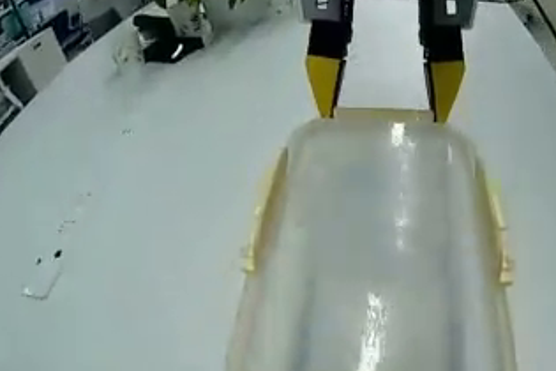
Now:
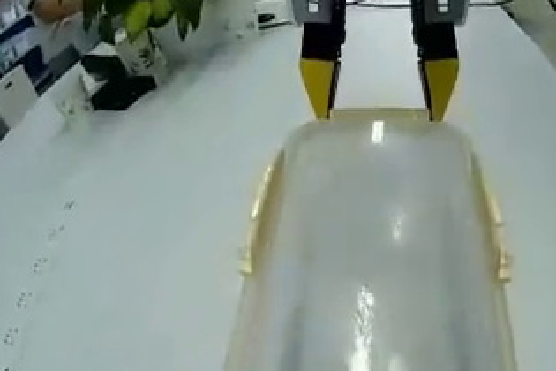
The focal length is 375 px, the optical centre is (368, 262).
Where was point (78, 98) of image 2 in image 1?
[132, 48]
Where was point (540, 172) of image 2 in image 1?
[515, 128]
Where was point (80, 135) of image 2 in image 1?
[131, 83]
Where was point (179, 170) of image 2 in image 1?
[229, 108]
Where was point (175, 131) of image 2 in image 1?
[224, 81]
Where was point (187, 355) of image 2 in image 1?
[233, 226]
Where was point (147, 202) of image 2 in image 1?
[202, 128]
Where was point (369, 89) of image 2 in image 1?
[387, 61]
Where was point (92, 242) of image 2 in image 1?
[151, 156]
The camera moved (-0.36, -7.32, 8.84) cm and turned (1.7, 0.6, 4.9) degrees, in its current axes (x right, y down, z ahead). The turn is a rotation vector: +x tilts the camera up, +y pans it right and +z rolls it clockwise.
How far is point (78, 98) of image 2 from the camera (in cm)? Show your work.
In image 1: (132, 48)
Lens distortion: too large to triangulate
Depth by eye ≈ 43.7 cm
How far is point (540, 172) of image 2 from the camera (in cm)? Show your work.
In image 1: (515, 128)
Lens distortion: too large to triangulate
Depth by eye ≈ 29.7 cm
